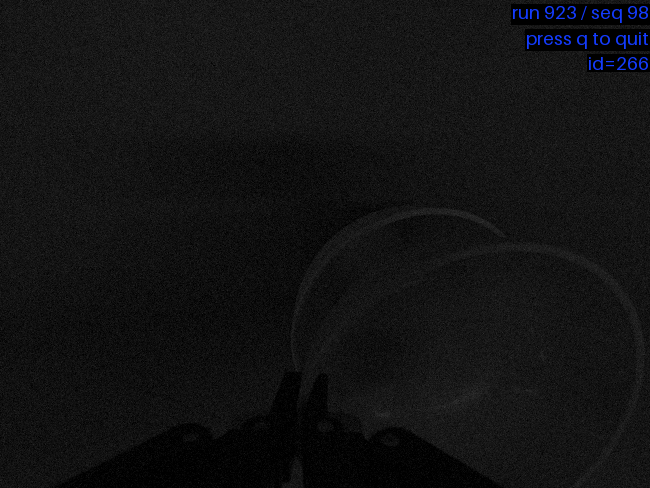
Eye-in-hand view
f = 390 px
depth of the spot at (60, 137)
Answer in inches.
7.4in.
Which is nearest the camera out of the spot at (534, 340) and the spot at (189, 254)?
The spot at (534, 340).
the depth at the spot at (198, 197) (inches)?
8.5in.
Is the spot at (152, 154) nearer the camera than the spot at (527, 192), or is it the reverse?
The spot at (152, 154).
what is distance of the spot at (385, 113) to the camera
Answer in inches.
8.6in.
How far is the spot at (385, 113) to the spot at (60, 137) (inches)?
6.5in.
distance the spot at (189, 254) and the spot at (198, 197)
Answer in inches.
1.4in.
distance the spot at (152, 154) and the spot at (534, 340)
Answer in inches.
8.0in.
